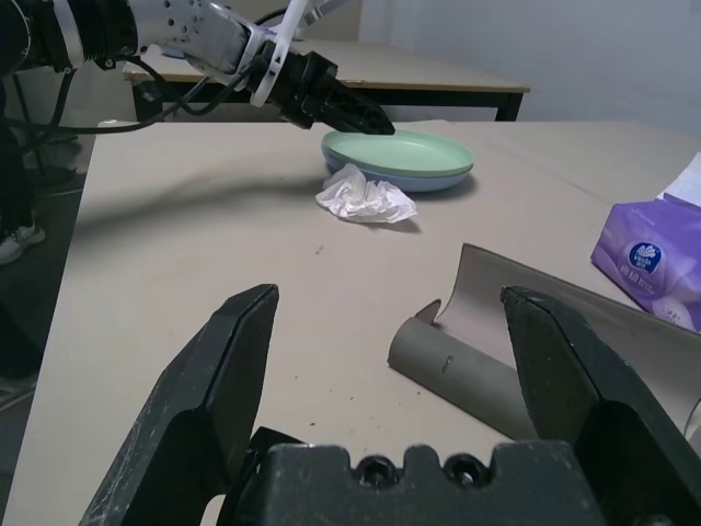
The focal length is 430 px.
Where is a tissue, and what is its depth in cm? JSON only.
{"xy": [358, 199], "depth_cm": 41.3}
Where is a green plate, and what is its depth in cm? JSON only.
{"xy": [405, 153], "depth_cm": 57.0}
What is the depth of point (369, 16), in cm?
247.0
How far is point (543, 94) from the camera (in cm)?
164.4
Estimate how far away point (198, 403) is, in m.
0.077
